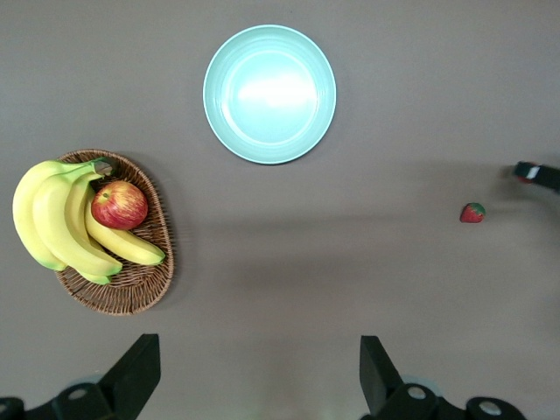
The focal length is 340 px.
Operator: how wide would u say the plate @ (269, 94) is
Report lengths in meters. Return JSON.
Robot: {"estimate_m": 0.197}
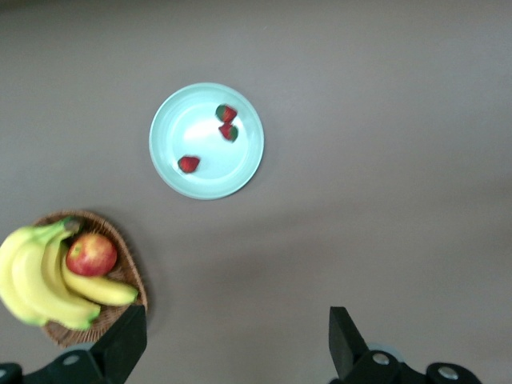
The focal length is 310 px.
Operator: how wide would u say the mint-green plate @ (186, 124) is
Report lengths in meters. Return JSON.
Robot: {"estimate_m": 0.198}
